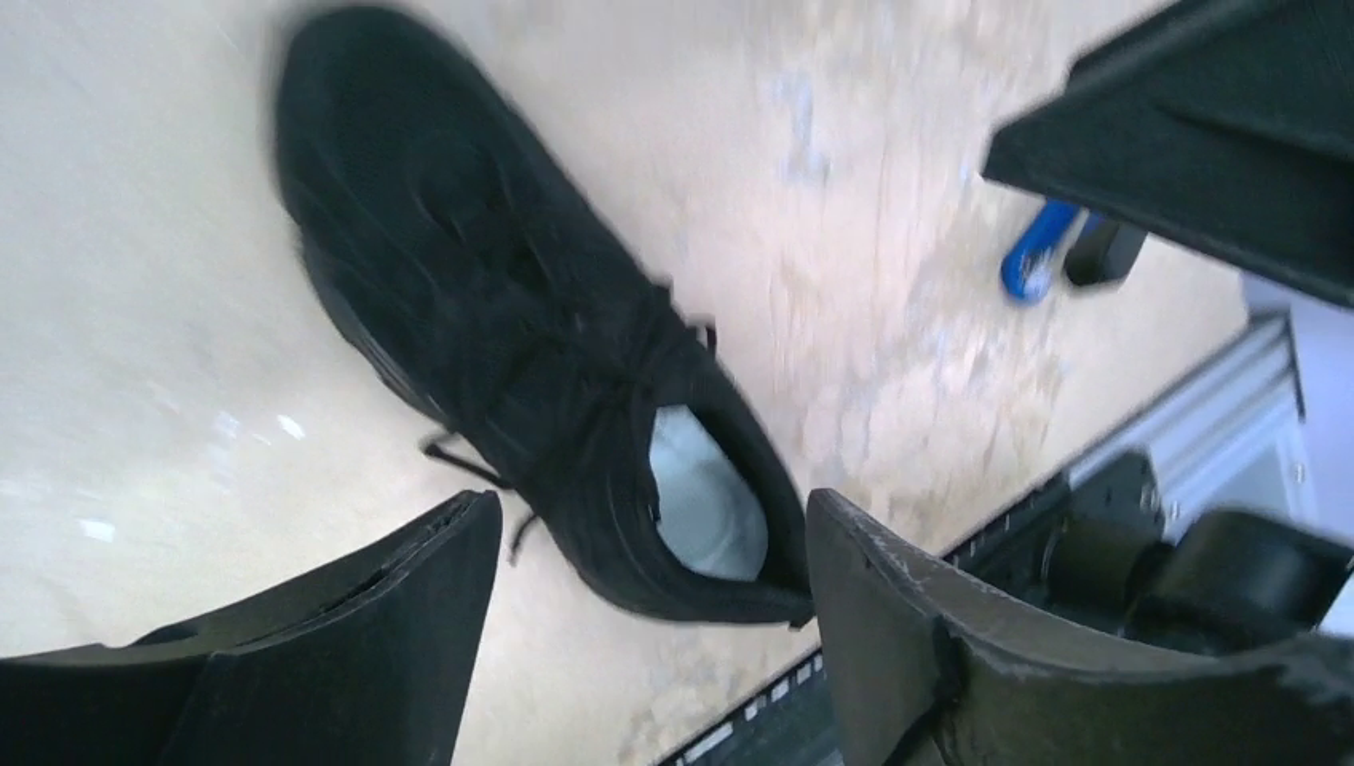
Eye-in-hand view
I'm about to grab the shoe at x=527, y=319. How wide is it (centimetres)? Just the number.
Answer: 8.9
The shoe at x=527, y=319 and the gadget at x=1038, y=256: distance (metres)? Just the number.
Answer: 0.338
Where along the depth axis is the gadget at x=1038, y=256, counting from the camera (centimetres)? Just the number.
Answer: 42.1
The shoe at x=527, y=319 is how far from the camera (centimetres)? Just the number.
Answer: 22.5
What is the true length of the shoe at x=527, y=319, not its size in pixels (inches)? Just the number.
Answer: 9.5
